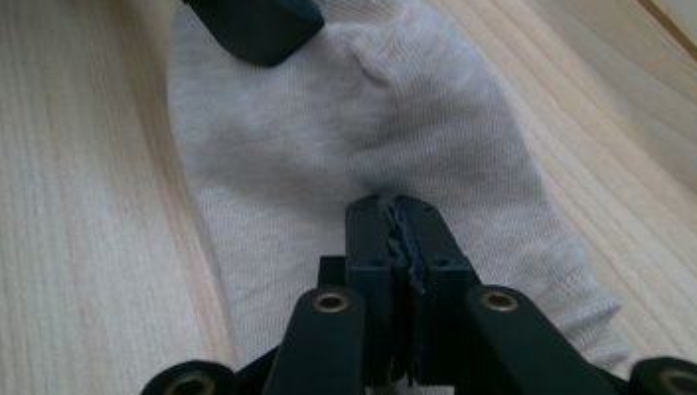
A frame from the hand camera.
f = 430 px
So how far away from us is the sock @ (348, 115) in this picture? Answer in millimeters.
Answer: 89 mm.
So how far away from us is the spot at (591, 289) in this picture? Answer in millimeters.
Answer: 96 mm.
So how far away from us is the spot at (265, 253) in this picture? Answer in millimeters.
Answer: 99 mm.
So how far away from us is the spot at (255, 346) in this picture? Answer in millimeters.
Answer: 91 mm.
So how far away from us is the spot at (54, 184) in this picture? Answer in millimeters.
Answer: 122 mm.
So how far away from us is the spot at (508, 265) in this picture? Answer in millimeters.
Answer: 98 mm.
